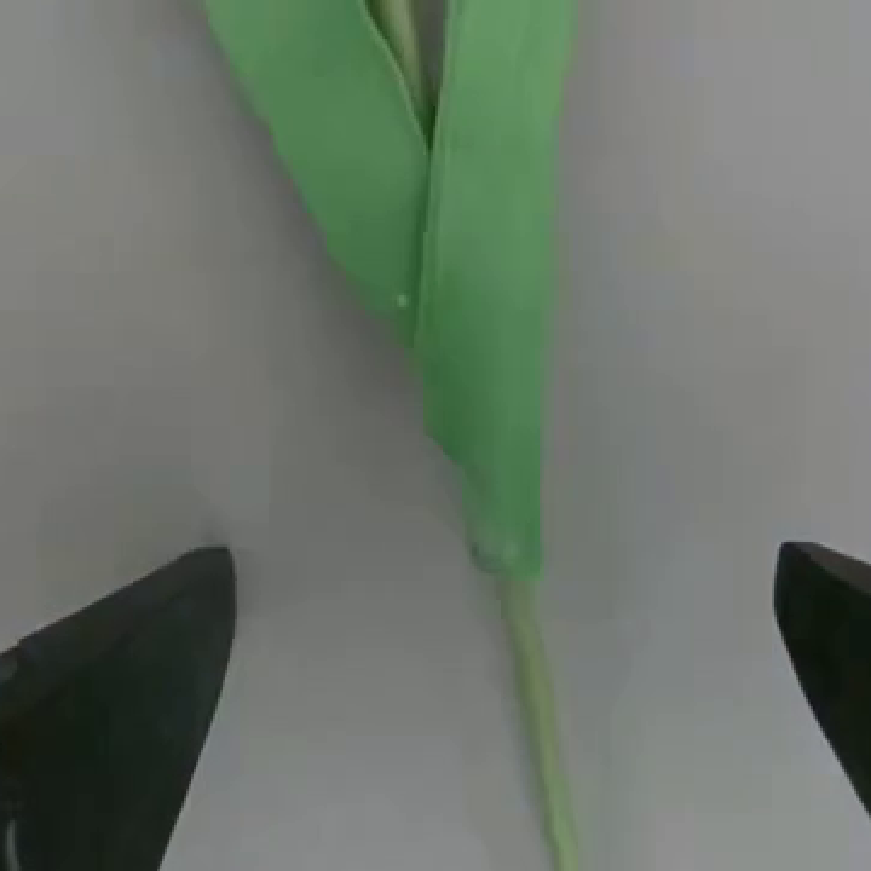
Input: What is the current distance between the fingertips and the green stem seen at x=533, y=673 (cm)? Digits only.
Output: 1.6
